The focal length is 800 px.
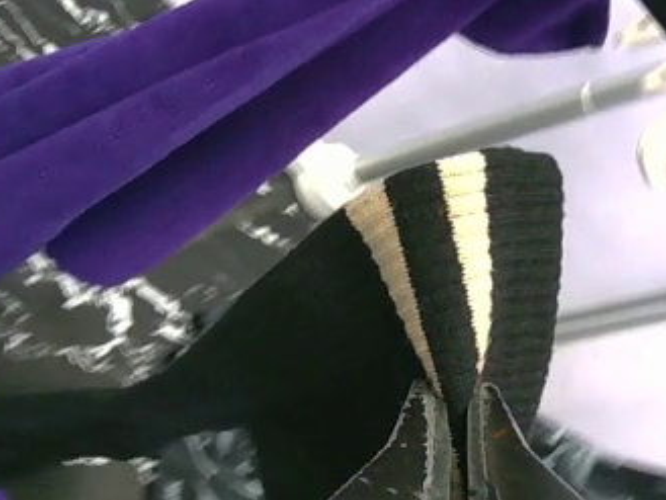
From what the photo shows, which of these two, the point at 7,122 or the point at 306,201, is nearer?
the point at 7,122

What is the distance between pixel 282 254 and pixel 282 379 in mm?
500

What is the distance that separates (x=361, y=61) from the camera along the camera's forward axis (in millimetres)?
275

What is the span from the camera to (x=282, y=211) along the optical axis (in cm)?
66.9

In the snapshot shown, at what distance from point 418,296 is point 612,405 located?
2.679 ft

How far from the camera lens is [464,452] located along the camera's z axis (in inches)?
4.23

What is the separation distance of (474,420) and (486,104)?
0.56 meters

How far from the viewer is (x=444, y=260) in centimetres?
13.4

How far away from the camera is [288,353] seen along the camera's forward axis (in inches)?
6.02

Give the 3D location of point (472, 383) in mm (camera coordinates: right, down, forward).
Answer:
(24, 23, 132)

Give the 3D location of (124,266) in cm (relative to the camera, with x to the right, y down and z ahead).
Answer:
(-8.8, 0.8, 36.2)

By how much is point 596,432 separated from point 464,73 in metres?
0.46

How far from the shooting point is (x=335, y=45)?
270 mm

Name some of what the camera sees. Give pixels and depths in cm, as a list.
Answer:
- striped sock (422, 292): 13.3 cm

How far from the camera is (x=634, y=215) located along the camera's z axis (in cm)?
78.4

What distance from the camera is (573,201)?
0.79 m

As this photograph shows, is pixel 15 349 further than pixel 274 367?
Yes

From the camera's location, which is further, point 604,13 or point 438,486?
point 604,13
